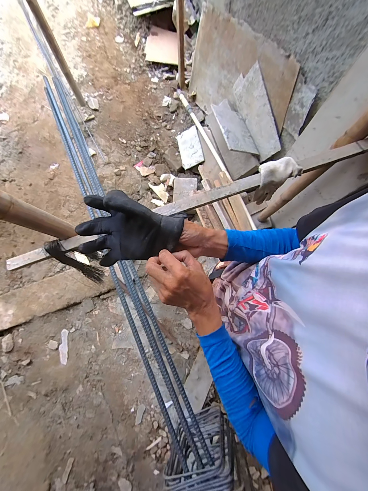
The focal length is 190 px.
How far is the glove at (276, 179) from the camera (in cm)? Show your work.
Endpoints: (253, 201), (298, 165)
Actual size ≈ 19.5 cm
Size in pixels = √((298 - 253)² + (201 - 165)²) = 58 px
Distance from the camera = focal length · actual size / size in pixels = 190 · 19.5 / 58 = 63.9 cm
